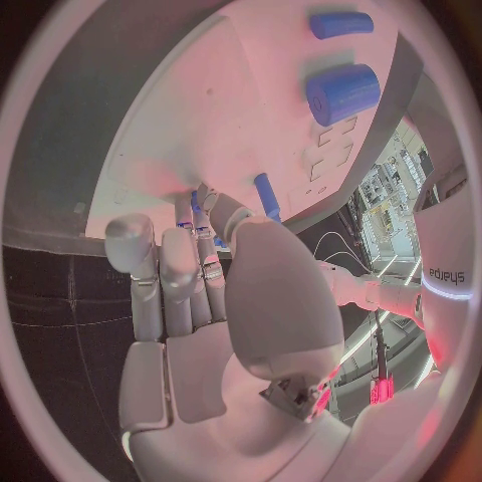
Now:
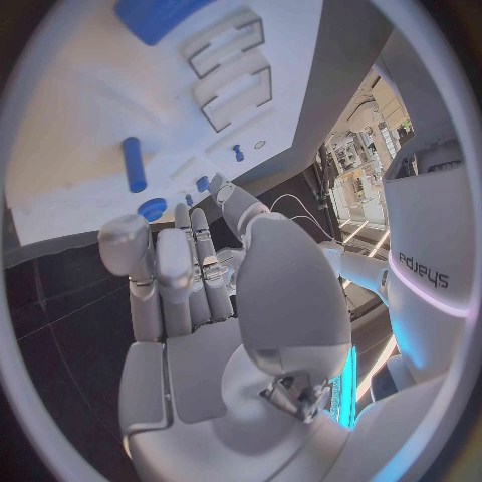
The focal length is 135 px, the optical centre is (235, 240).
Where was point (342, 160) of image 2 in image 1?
[369, 194]
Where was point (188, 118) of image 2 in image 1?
[293, 169]
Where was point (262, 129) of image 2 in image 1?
[327, 179]
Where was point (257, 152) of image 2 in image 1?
[317, 196]
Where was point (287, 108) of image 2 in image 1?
[345, 163]
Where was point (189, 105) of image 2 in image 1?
[298, 160]
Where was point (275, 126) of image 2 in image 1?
[335, 176]
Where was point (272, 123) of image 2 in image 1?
[334, 174]
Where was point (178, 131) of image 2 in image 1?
[283, 176]
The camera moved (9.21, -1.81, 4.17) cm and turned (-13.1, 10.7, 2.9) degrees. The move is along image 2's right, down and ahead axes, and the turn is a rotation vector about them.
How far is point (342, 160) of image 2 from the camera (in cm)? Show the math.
Match in image 1: (369, 194)
Lens distortion: too large to triangulate
Estimated depth ≈ 243.3 cm
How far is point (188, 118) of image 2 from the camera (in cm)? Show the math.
Match in image 1: (293, 169)
Lens distortion: too large to triangulate
Estimated depth ≈ 11.4 cm
